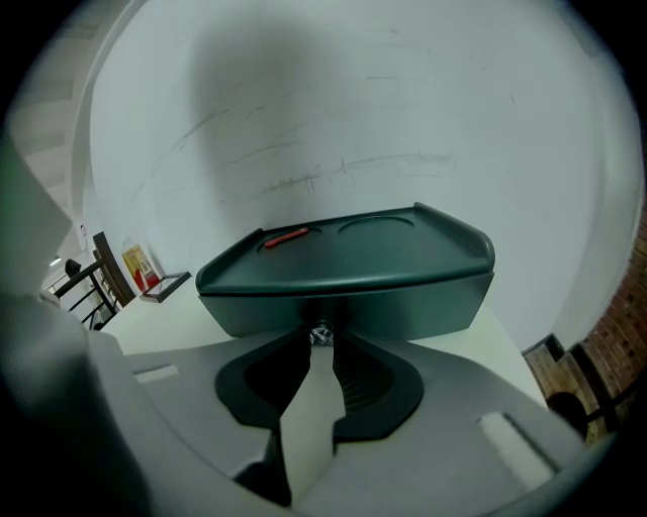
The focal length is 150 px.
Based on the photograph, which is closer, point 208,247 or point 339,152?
point 339,152

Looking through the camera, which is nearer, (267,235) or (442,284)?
(442,284)

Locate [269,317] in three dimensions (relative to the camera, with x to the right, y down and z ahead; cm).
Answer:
(-4.9, 5.5, 12.6)

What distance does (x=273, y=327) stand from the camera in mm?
137

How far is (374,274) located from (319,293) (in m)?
0.040

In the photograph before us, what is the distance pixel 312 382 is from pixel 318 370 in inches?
0.75

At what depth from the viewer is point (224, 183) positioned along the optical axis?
21.0 cm

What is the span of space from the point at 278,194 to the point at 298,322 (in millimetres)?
176

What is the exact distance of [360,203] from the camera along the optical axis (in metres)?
0.201

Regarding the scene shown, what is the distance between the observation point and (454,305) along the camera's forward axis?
0.089m

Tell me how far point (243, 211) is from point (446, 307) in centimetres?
28.6

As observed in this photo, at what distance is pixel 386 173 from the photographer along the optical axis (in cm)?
17.7

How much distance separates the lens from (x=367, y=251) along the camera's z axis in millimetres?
133

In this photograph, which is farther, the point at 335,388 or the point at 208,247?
the point at 208,247

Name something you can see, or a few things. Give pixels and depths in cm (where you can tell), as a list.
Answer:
- dark green box (344, 268): 12.2 cm
- small metal knob (321, 334)
- drawer (404, 308): 10.0 cm

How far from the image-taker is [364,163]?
176 mm

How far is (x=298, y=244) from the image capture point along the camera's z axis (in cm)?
17.3

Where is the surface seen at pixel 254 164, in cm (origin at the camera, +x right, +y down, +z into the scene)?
(-10.3, -13.4, 19.2)
